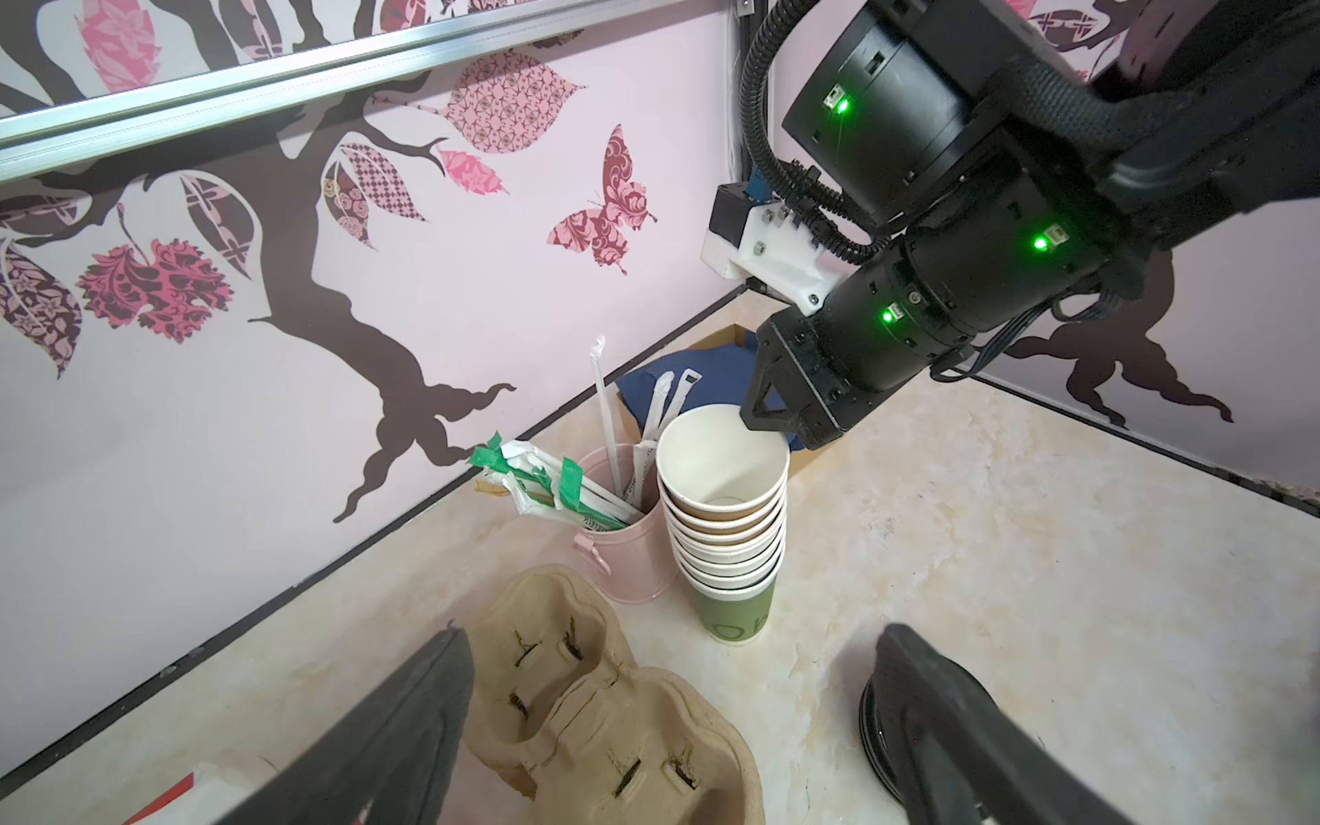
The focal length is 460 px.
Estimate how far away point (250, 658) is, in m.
0.465
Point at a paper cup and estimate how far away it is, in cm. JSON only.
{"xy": [722, 462], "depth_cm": 33.0}
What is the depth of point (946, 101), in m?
0.162
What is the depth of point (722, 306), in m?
0.881
